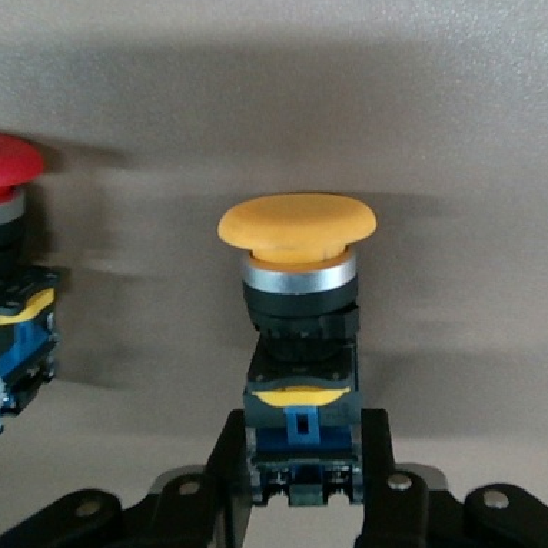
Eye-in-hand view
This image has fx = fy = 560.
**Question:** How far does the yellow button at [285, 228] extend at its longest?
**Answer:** Maybe 3.9 cm.

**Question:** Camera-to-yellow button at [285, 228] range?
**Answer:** Roughly 13.2 cm.

